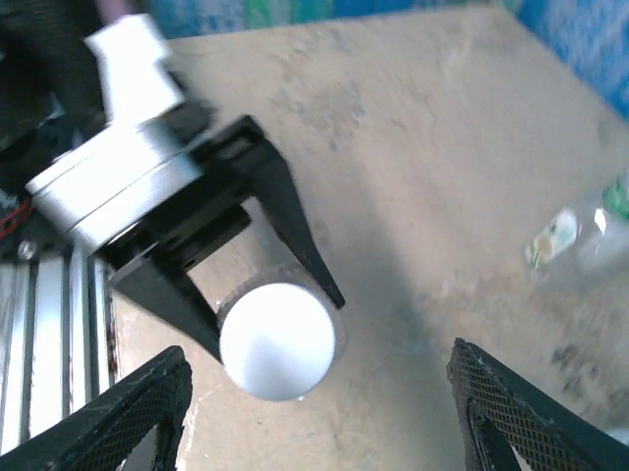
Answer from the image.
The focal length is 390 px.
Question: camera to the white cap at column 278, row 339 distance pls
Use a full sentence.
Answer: Seen from the camera, the white cap at column 278, row 339 lies at a depth of 12.9 centimeters.

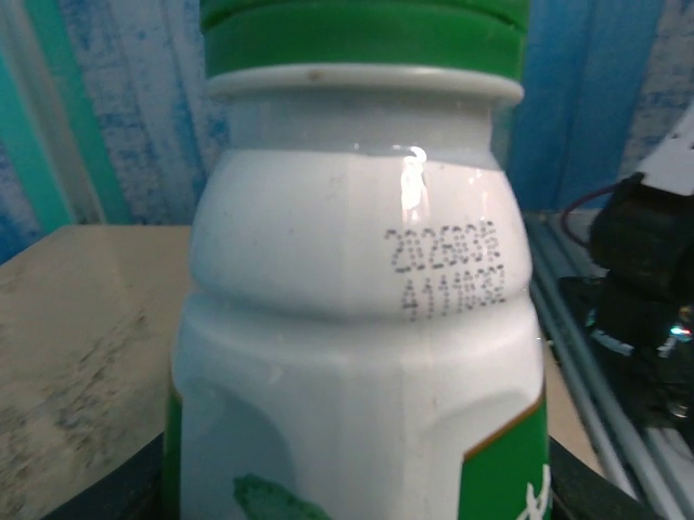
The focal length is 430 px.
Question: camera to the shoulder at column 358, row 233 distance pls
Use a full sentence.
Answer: Seen from the camera, the shoulder at column 358, row 233 lies at a depth of 5.7 centimeters.

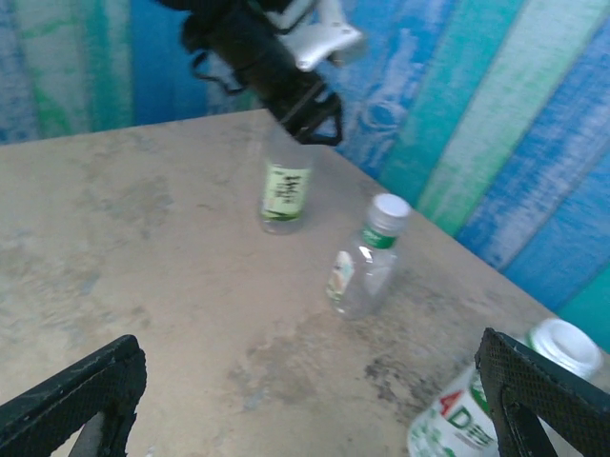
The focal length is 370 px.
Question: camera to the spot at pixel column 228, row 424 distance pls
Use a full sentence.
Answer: Seen from the camera, the spot at pixel column 228, row 424 lies at a depth of 34.1 centimeters.

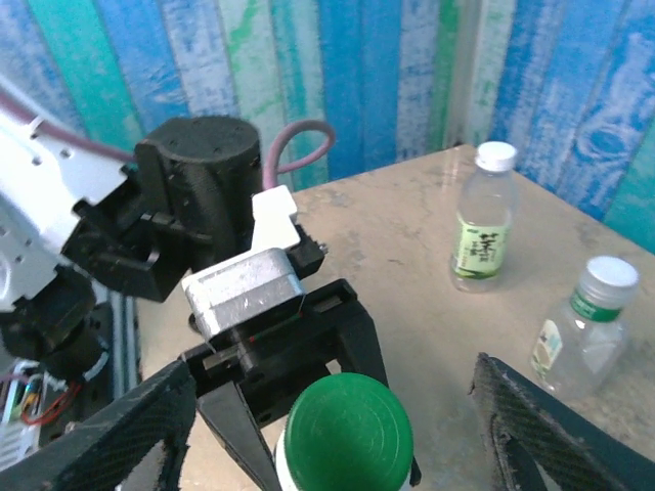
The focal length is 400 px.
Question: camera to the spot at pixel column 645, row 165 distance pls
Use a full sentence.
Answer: Seen from the camera, the spot at pixel column 645, row 165 lies at a depth of 57.0 centimeters.

